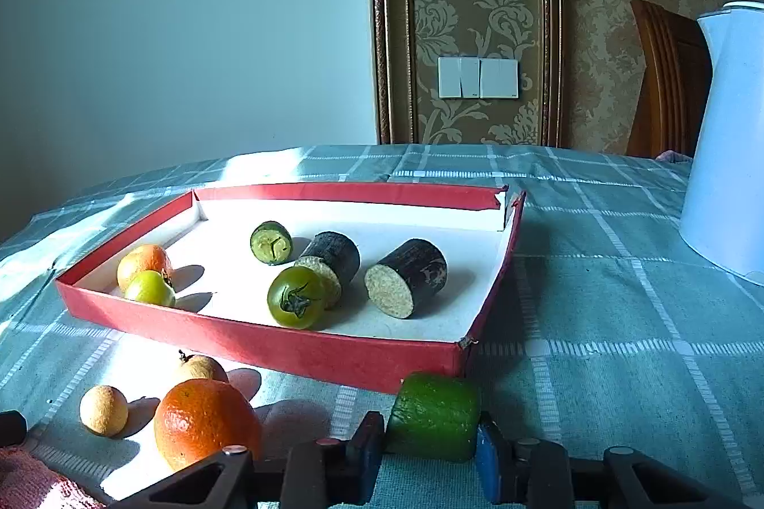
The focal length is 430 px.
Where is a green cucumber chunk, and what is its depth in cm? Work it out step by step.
Location: (432, 419)
Opposite edges: (427, 457), (439, 375)
Size in the image = √((439 − 427)² + (457 − 375)²) = 83 px
Physical size ≈ 3.0 cm
Distance from the camera = focal length × physical size / size in the image = 430 × 3.0 / 83 = 15.5 cm
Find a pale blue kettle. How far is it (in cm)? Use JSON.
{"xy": [762, 209], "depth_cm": 24.7}
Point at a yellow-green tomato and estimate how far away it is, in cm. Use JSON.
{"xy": [296, 296], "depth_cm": 21.0}
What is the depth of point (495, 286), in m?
0.201
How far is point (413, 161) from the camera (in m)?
0.519
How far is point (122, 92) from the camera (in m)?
0.684
